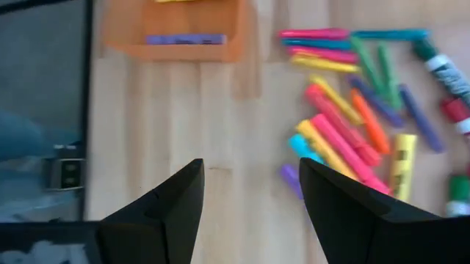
<question>Quick one, camera's view: which side of the purple marker seen at (384, 109) is farther from the gripper, left or right?</question>
<answer>Right.</answer>
<question>The yellow highlighter marker seen at (349, 112) never gets reached by a sideways scan starting at the image centre if the scan goes which way, left or right?</question>
<answer>Left.</answer>
<question>Hand placement for shoving the purple marker seen at (384, 109) toward the gripper: right or left side of it, from the camera's view?</question>
<answer>Right.</answer>
<question>Seen from the camera, to align the gripper with the yellow highlighter marker seen at (349, 112), should I move the gripper right or left?</question>
<answer>Right.</answer>
